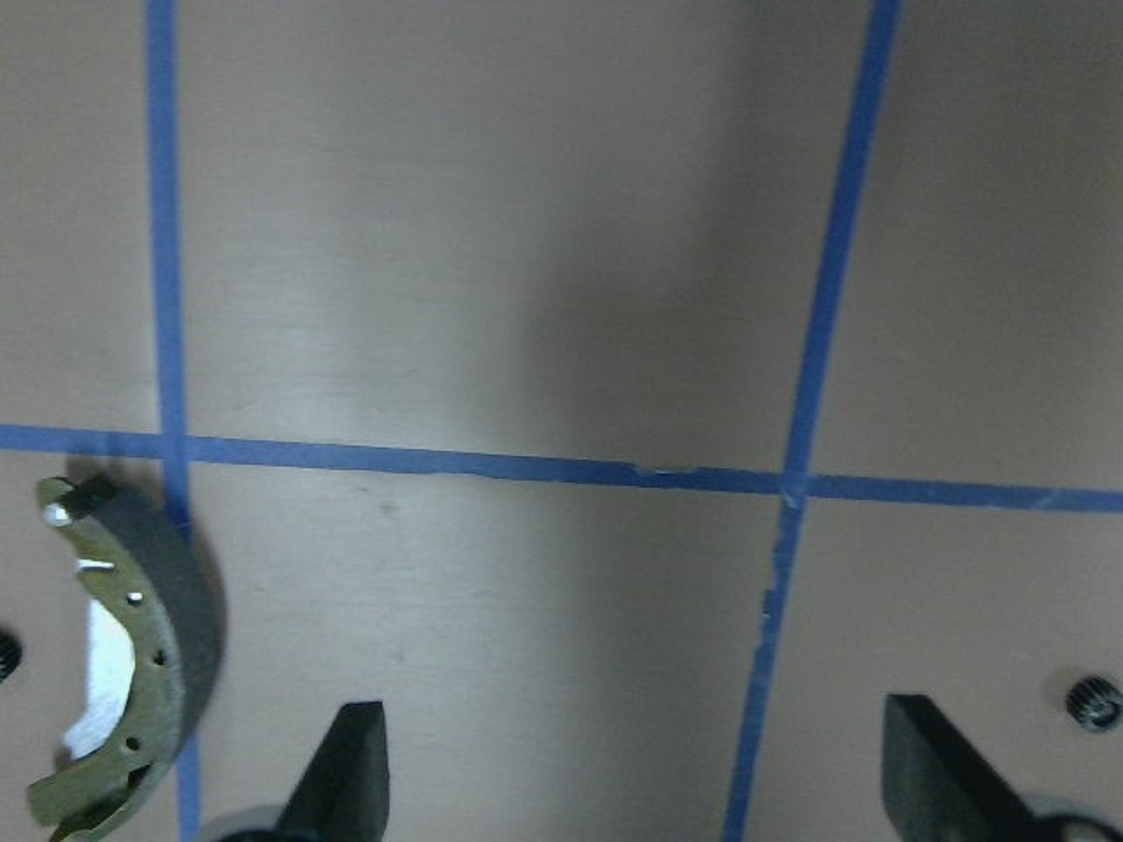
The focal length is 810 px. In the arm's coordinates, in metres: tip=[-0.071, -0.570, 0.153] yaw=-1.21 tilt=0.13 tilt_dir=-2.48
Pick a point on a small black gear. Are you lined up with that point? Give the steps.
Small black gear: pixel (1094, 702)
Where the gripper would land: (583, 473)
Error right in the picture ~ 0.220 m
Error up in the picture ~ -0.112 m
Picture right, in the arm's axes = (cos(yaw), sin(yaw)) = (cos(-1.21), sin(-1.21)) = (0.353, -0.936)
Picture up, in the arm's axes = (-sin(yaw), cos(yaw)) = (0.936, 0.353)
Move = error right * picture right + error up * picture up = 0.220 * (0.353, -0.936) + (-0.112) * (0.936, 0.353) = (-0.027, -0.245) m
Target = tip + move = (-0.071, -0.570) + (-0.027, -0.245) = (-0.098, -0.815) m
Length of the move = sqrt((-0.027)**2 + (-0.245)**2) = 0.246 m
Lined up (within 0.02 m)? 0.246 >= 0.02, so no
